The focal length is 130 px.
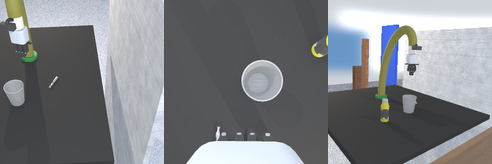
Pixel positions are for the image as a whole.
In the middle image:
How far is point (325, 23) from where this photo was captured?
1.257ft

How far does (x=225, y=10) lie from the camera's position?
0.386m

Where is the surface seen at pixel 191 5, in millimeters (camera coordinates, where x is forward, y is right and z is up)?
(387, -156, 221)

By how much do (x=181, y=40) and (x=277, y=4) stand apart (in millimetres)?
294

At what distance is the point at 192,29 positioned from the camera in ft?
1.255

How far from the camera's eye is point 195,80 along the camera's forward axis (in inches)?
14.71

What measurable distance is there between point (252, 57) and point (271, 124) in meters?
0.196

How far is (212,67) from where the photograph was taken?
0.376m

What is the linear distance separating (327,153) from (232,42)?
16.20 inches

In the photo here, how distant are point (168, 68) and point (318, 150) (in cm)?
48.4

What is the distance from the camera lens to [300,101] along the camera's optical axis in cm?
37.0

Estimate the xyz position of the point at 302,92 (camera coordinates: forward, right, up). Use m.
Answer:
(0.371, 0.161, -0.030)

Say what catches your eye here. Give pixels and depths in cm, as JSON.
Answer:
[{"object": "cup", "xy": [262, 80], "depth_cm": 36.9}]

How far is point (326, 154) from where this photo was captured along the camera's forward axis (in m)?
0.361

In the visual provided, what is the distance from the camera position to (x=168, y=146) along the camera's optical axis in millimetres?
363
